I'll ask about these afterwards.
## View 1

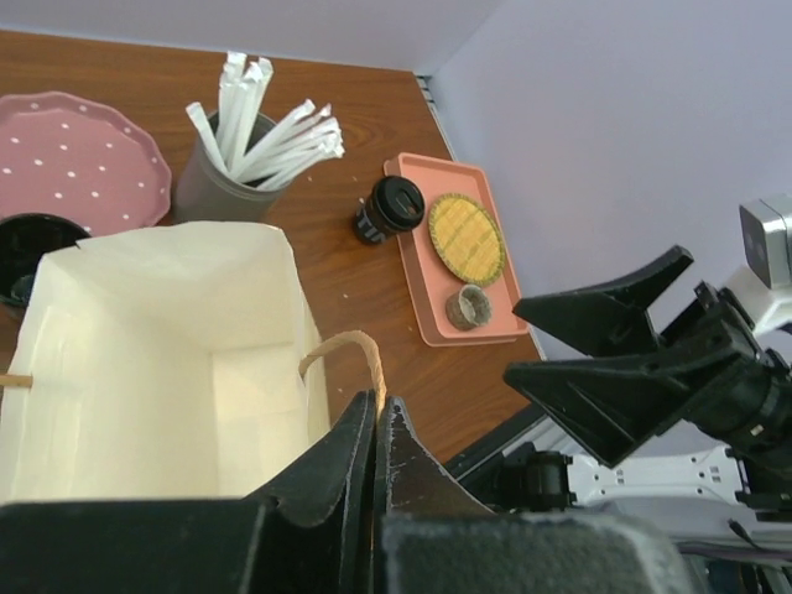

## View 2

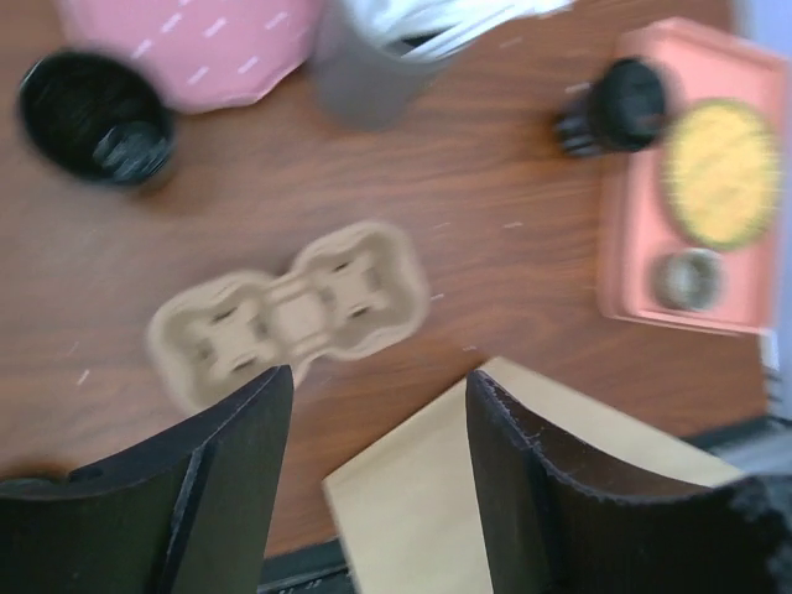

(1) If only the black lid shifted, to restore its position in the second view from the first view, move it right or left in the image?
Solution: Right.
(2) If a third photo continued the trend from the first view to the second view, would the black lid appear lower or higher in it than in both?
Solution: Higher.
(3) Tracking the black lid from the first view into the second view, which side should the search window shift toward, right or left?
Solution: Right.
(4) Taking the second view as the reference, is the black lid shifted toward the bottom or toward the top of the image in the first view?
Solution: Toward the bottom.
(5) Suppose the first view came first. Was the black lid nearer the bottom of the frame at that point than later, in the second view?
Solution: Yes.
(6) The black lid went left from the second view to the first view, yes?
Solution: Yes.
